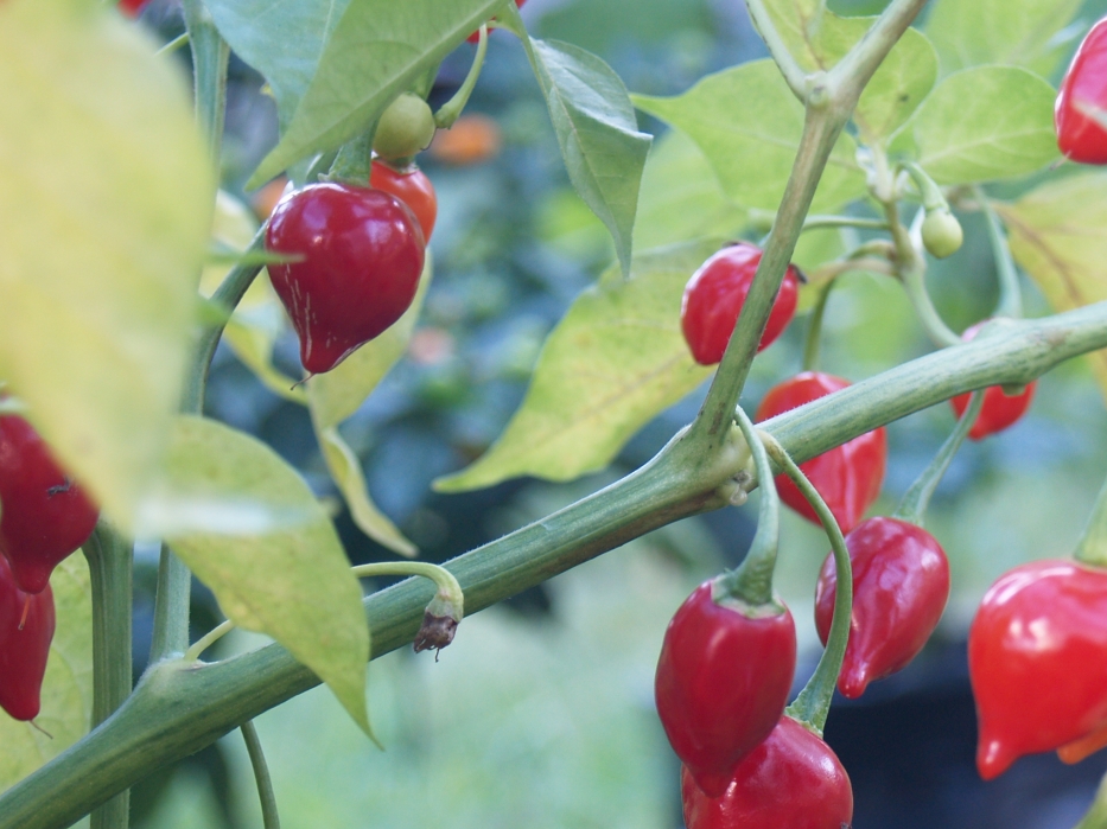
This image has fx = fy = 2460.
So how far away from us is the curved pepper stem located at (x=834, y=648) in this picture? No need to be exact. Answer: 23 cm.
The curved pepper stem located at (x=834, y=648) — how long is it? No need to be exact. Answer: 3 cm.
